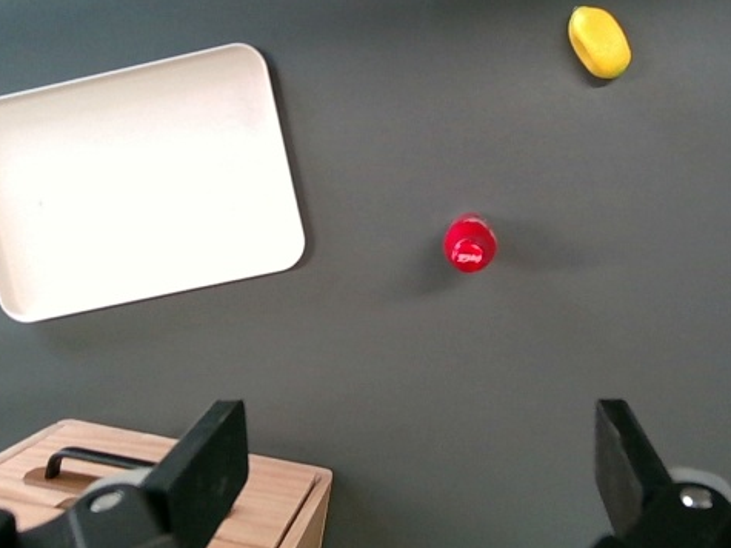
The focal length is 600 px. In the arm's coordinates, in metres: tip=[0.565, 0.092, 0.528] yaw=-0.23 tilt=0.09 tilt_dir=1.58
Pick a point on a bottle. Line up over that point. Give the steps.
Bottle: at (473, 243)
Spot straight below the gripper: (452, 248)
Offset right in the picture ~ 0.018 m
Offset up in the picture ~ 0.004 m
Picture right, in the arm's axes = (cos(yaw), sin(yaw)) = (cos(-0.23), sin(-0.23)) = (0.974, -0.228)
Picture up, in the arm's axes = (-sin(yaw), cos(yaw)) = (0.228, 0.974)
Move = offset right * picture right + offset up * picture up = 0.018 * (0.974, -0.228) + 0.004 * (0.228, 0.974) = (0.018, 0.000) m
Goal = tip + move = (0.565, 0.092) + (0.018, 0.000) = (0.583, 0.092) m
Length of the move = sqrt(0.018**2 + 0.000**2) = 0.018 m
Lined up before the move (within 0.02 m)? 0.018 < 0.02, so yes
